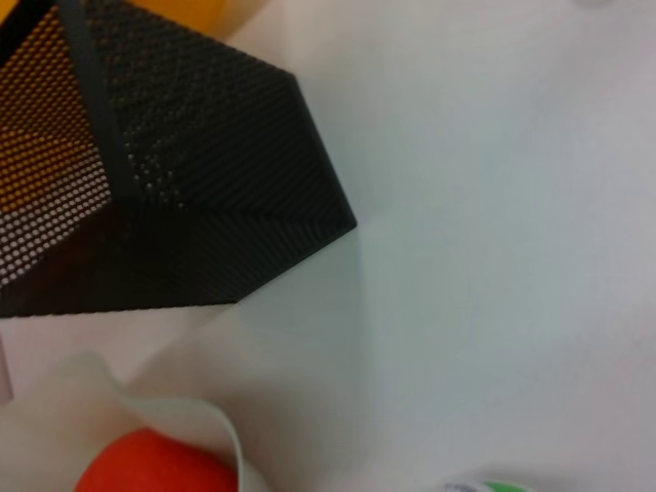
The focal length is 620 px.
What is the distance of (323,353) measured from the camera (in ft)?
0.79

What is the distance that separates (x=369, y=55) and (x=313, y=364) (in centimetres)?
12.0

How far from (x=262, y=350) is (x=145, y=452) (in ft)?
0.19

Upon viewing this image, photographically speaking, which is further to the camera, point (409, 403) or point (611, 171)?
point (409, 403)

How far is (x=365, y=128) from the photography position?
0.770 ft

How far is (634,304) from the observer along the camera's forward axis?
180mm

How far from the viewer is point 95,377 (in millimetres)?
242

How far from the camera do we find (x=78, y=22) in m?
0.16

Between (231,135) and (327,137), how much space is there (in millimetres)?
58

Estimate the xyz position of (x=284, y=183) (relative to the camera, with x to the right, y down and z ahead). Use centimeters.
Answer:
(-1.2, -2.1, 20.6)

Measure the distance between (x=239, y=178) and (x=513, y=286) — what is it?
9.3cm

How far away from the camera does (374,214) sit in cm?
23.1

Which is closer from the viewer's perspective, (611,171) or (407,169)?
(611,171)

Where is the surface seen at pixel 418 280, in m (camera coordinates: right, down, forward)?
(0.034, 0.011, 0.219)

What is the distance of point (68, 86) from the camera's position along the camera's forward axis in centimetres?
20.9

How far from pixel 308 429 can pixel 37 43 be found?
0.16 metres

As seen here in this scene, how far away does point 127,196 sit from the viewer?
14.8 centimetres

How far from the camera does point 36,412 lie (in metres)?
0.26

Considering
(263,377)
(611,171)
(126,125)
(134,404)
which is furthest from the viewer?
(263,377)

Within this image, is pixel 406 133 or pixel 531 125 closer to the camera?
pixel 531 125

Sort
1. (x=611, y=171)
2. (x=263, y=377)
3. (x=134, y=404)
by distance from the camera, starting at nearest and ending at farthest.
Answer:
(x=611, y=171) → (x=134, y=404) → (x=263, y=377)

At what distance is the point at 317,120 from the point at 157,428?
5.19 inches

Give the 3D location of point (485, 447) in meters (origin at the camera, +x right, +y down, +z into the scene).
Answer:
(0.053, 0.064, 0.203)
